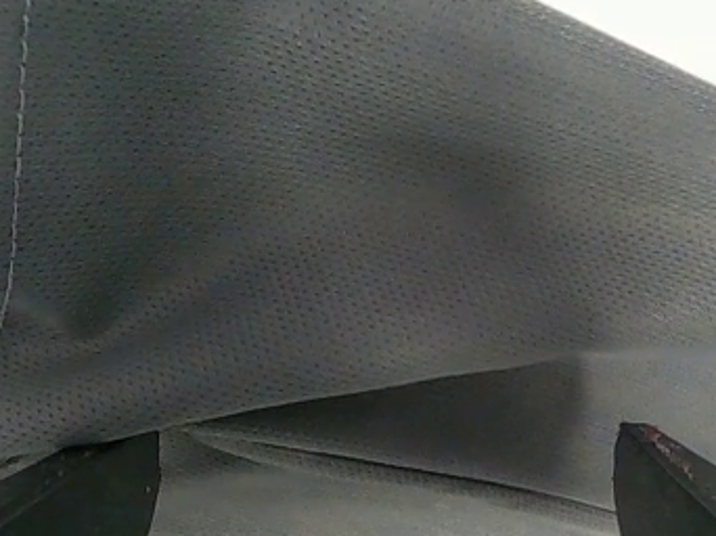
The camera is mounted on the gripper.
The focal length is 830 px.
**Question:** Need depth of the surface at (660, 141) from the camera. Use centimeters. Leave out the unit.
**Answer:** 11.3

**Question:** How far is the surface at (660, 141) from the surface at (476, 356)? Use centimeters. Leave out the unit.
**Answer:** 4.1

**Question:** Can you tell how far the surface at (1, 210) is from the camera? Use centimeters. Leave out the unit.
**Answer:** 10.2

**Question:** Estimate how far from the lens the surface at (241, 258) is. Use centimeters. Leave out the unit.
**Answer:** 11.4

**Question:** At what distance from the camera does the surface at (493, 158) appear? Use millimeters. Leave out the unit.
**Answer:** 111

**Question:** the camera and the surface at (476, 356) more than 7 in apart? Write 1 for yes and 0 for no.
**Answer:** 0

